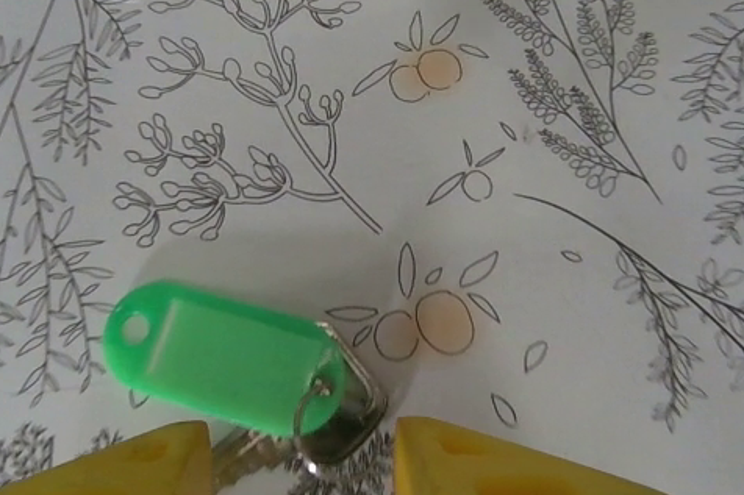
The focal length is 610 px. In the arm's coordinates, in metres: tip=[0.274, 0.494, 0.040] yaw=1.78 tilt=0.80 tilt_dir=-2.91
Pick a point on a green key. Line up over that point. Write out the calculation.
Green key: at (213, 355)
Spot straight below the gripper: (304, 448)
Gap right in the picture ≈ -0.017 m
Gap up in the picture ≈ 0.017 m
Picture right, in the arm's axes = (cos(yaw), sin(yaw)) = (cos(1.78), sin(1.78)) = (-0.208, 0.978)
Picture up, in the arm's axes = (-sin(yaw), cos(yaw)) = (-0.978, -0.208)
Move = gap right * picture right + gap up * picture up = -0.017 * (-0.208, 0.978) + 0.017 * (-0.978, -0.208) = (-0.013, -0.020) m
Goal = tip + move = (0.274, 0.494) + (-0.013, -0.020) = (0.261, 0.474) m
Distance to move = sqrt((-0.013)^2 + (-0.020)^2) = 0.024 m
Lined up already (within 0.02 m)? 0.024 >= 0.02, so no
